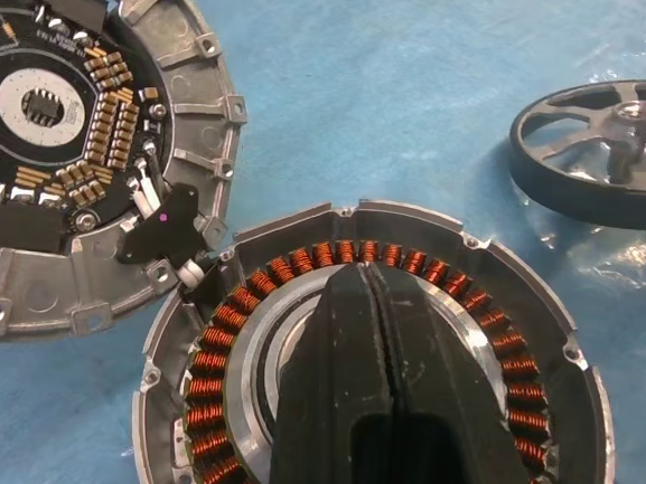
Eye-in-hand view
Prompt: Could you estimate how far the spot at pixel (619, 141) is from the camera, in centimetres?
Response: approx. 15.3 centimetres

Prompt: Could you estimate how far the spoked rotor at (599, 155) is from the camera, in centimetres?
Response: approx. 16.9 centimetres

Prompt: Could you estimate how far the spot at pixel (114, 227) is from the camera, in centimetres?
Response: approx. 9.3 centimetres

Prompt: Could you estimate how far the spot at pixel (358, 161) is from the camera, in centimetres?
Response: approx. 18.5 centimetres

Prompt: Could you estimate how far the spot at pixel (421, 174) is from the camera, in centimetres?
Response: approx. 18.2 centimetres

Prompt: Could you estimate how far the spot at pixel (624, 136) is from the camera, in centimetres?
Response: approx. 15.3 centimetres

